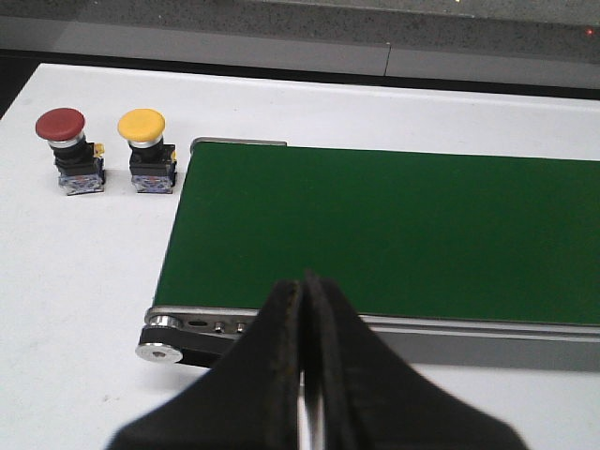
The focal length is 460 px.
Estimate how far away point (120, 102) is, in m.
0.514
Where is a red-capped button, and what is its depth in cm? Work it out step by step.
Pixel: (61, 124)
Edge pixels: (36, 124), (83, 124)
Span in the image = 83 - 36 = 47 px
Actual span ~ 3.7 cm
Depth = focal length * actual span / span in the image = 460 * 3.7 / 47 = 36.2 cm
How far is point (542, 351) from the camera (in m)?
0.351
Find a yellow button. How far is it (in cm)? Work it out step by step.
Pixel: (141, 126)
Edge pixels: (118, 125), (164, 125)
Span in the image = 164 - 118 = 46 px
Actual span ~ 3.7 cm
Depth = focal length * actual span / span in the image = 460 * 3.7 / 46 = 37.0 cm
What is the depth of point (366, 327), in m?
0.089
